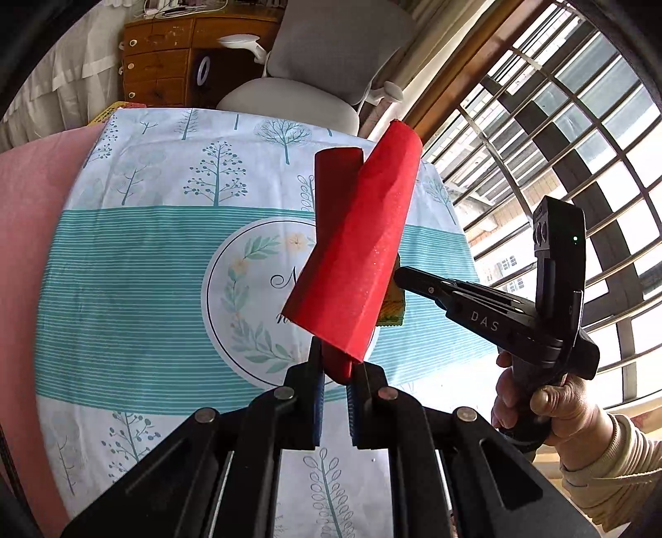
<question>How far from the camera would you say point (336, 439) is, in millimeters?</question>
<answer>It's about 222 mm away.</answer>
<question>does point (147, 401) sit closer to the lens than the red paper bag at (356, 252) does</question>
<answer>no</answer>
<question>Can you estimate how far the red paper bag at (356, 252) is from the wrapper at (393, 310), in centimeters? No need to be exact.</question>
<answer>It comes to 14 cm.</answer>
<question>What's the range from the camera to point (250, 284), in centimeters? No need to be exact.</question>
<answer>It's about 25 cm away.</answer>
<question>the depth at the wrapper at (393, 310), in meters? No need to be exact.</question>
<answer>Estimated at 0.21 m.</answer>
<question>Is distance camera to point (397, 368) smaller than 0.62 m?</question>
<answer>yes</answer>
